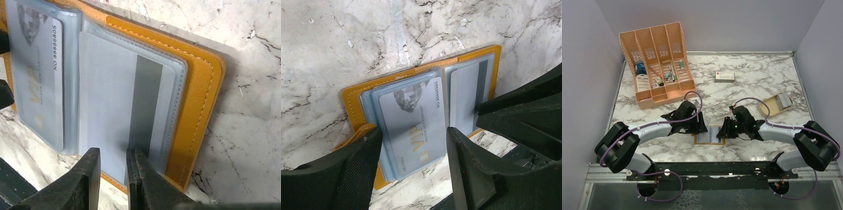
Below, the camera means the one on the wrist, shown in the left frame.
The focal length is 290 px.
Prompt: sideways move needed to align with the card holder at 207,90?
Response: 3.8 centimeters to the right

